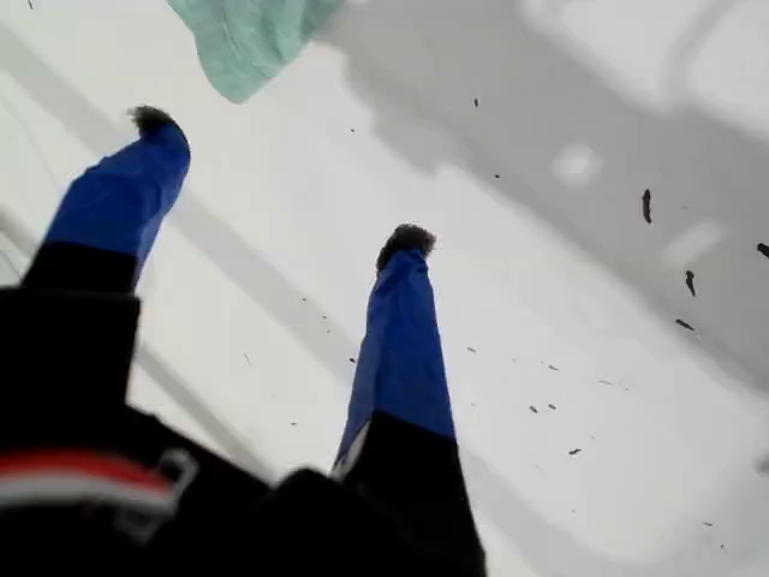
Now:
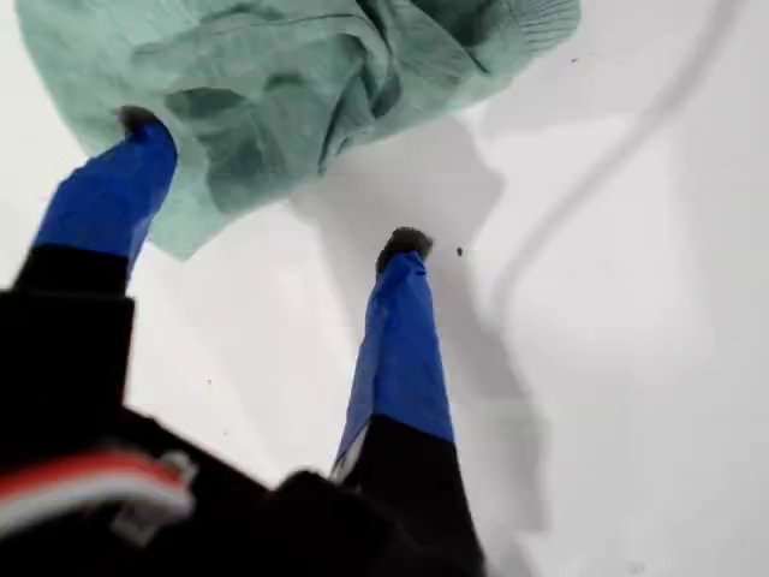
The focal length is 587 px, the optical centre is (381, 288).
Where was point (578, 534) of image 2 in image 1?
out of view
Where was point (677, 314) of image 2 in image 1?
out of view
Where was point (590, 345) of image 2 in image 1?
out of view
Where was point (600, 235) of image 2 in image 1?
out of view
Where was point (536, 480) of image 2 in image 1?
out of view
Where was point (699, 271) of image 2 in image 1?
out of view
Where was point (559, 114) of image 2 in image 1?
out of view
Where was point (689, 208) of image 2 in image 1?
out of view
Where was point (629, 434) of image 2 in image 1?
out of view
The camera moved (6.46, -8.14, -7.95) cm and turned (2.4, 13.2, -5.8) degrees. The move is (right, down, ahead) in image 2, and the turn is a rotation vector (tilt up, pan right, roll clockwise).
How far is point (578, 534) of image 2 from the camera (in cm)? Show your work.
In image 1: out of view, so can't triangulate
Depth by eye ≈ 25.4 cm
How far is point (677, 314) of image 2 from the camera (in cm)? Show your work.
In image 1: out of view, so can't triangulate
Depth by eye ≈ 19.1 cm
